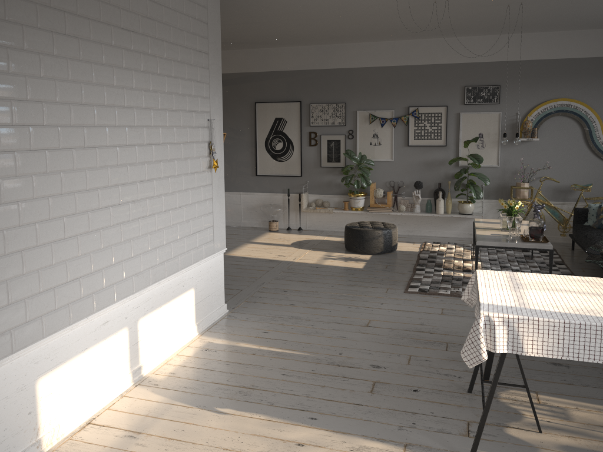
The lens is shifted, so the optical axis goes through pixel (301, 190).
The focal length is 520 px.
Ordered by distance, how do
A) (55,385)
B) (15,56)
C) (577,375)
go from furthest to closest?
(577,375) → (55,385) → (15,56)

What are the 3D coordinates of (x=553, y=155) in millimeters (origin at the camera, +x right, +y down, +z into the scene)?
(3617, -499, 7485)

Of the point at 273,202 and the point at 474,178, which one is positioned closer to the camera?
the point at 474,178

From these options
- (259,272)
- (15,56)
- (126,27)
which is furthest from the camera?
(259,272)

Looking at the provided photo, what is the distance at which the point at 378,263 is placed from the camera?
253 inches

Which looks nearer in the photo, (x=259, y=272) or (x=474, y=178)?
(x=259, y=272)

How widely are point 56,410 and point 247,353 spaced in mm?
1410

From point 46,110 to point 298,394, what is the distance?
86.7 inches

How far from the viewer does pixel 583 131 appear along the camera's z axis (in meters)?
7.34

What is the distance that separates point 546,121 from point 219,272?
17.6 feet

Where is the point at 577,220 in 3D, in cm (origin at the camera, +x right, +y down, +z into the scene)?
(366, 40, 691)

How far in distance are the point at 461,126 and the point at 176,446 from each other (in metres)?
6.33

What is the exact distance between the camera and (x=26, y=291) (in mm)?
2543

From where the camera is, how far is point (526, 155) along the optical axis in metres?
7.59

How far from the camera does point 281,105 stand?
28.2ft

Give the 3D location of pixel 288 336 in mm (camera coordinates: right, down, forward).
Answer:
(-101, 1175, 4177)

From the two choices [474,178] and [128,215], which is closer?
[128,215]

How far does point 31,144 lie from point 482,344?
7.77ft

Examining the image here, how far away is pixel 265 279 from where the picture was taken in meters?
5.80

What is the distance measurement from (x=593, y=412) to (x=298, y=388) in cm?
175

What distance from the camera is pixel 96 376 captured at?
310 cm

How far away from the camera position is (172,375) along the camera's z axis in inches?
139

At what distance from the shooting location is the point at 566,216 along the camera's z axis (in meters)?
7.52
